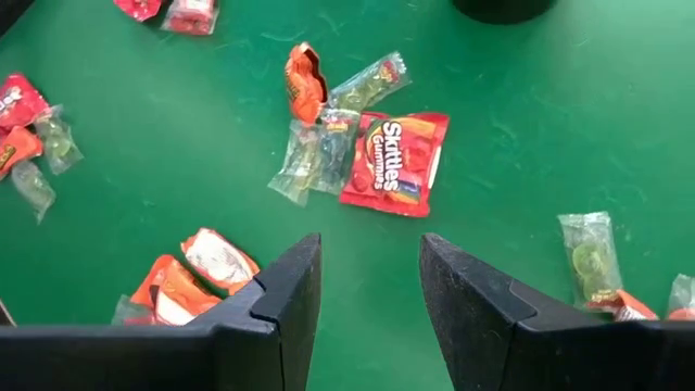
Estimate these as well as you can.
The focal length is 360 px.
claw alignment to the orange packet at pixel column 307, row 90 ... Left 5 centimetres / up 3 centimetres.
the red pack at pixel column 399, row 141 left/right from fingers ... Right 3 centimetres.
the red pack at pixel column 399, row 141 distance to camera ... 30 centimetres.
